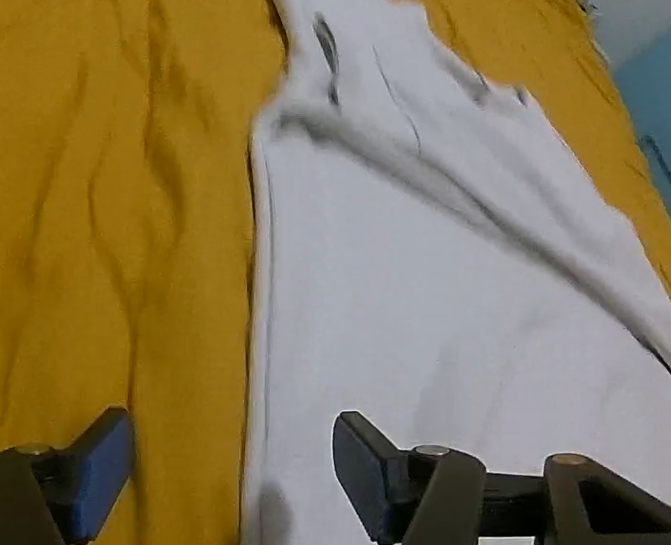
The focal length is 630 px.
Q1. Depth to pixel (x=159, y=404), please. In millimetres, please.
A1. Approximately 185 mm.

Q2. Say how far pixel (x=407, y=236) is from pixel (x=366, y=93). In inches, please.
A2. Approximately 3.5 in.

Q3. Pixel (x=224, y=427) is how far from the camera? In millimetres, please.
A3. Approximately 194 mm.

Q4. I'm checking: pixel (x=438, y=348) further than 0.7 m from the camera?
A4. No.

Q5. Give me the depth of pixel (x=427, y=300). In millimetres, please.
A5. Approximately 317 mm.

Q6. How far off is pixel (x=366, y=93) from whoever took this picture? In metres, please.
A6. Approximately 0.358 m.

